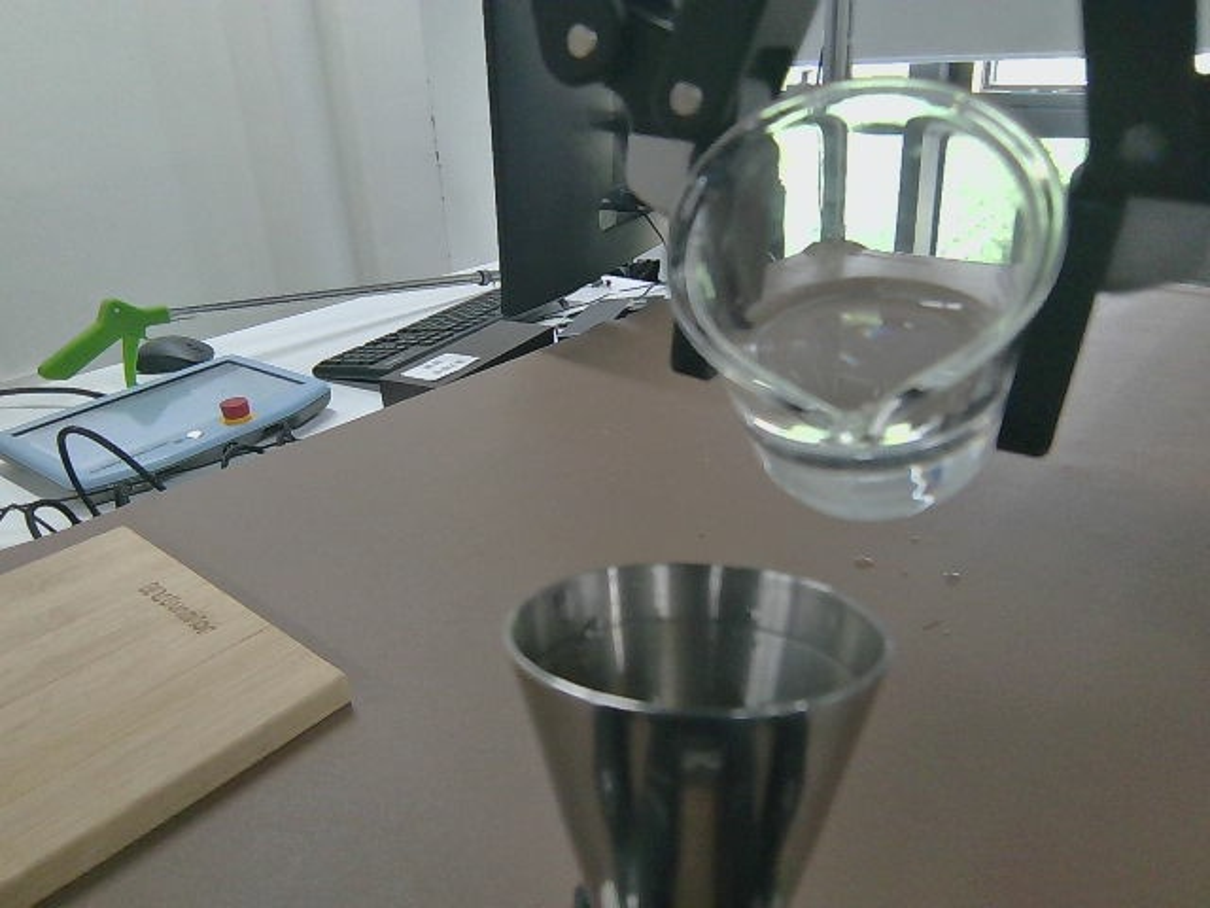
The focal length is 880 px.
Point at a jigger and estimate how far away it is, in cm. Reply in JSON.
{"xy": [700, 695], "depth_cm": 12.5}
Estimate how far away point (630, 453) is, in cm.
65.3
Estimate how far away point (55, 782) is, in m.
0.355
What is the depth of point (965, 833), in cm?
33.3
